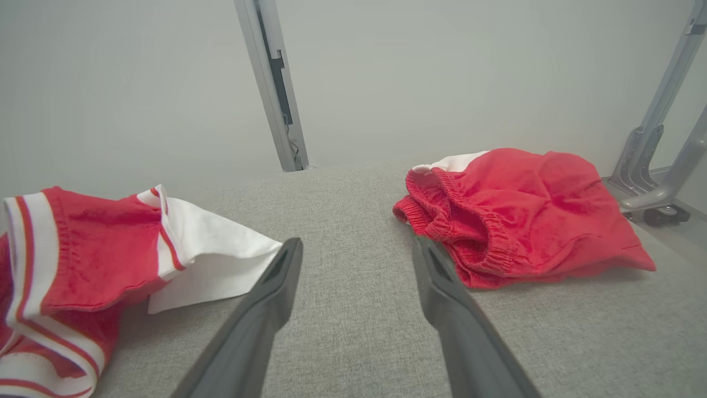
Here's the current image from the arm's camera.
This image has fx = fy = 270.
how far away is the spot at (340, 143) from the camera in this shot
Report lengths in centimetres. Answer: 69.7
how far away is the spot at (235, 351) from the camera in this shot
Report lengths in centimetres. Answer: 6.1
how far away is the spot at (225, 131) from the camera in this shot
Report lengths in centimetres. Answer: 63.8
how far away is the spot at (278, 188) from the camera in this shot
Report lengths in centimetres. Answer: 35.7
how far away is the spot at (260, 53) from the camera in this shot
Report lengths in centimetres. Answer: 56.4
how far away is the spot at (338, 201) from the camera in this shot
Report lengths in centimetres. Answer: 30.7
